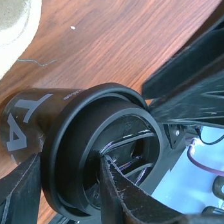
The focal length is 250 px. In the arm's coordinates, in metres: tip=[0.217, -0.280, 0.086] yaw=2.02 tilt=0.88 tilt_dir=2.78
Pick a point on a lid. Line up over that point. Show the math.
Lid: pixel (85, 122)
Spot straight below the gripper: (69, 159)
Error right in the image ≈ 0.003 m
Error up in the image ≈ 0.024 m
Image right, in the arm's axes = (cos(yaw), sin(yaw)) = (cos(2.02), sin(2.02)) = (-0.434, 0.901)
Image up, in the arm's axes = (-sin(yaw), cos(yaw)) = (-0.901, -0.434)
Move = error right × image right + error up × image up = 0.003 × (-0.434, 0.901) + 0.024 × (-0.901, -0.434) = (-0.023, -0.008) m
Goal = tip + move = (0.217, -0.280) + (-0.023, -0.008) = (0.194, -0.288) m
Length of the move = √((-0.023)² + (-0.008)²) = 0.024 m
Lined up to begin with (within 0.02 m)? 0.024 ≥ 0.02, so no
